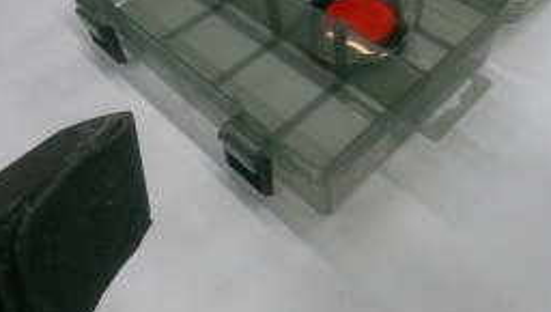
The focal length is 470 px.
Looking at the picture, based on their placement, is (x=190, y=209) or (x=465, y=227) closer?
(x=465, y=227)

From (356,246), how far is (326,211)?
19 millimetres

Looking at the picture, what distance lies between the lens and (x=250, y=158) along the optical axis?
0.621 feet

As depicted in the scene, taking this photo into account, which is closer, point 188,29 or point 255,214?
point 255,214

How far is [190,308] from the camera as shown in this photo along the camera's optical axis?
188 mm

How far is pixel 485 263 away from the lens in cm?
17.9

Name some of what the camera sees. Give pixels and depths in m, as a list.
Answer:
- red disc [362, 16]: 0.252 m
- box [171, 63]: 0.214 m

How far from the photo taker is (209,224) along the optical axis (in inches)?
8.12

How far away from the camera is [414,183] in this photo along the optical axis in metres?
0.204

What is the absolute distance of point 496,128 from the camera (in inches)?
8.42

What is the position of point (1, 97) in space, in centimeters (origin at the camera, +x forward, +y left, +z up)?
(26.4, 14.1, 3.1)

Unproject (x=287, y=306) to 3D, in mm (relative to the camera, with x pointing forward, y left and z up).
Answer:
(183, -5, -58)

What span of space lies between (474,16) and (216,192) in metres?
0.153

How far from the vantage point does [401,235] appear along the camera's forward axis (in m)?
0.191

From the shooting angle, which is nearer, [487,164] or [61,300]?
[61,300]

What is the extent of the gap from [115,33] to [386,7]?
144 millimetres

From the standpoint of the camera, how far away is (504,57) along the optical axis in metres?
0.238

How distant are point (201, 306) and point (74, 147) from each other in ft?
0.413
